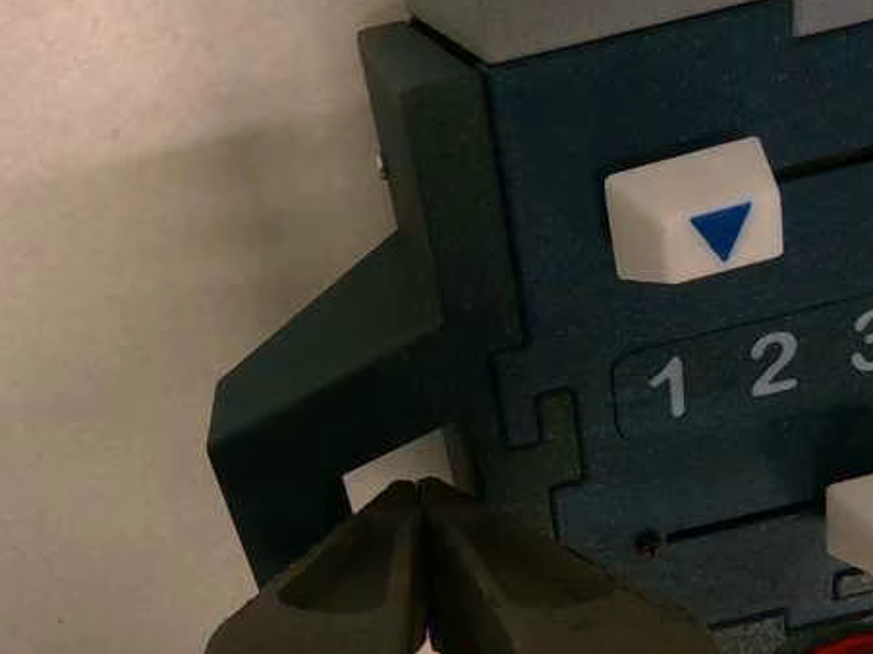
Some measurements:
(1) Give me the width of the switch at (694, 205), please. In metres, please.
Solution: around 0.018 m
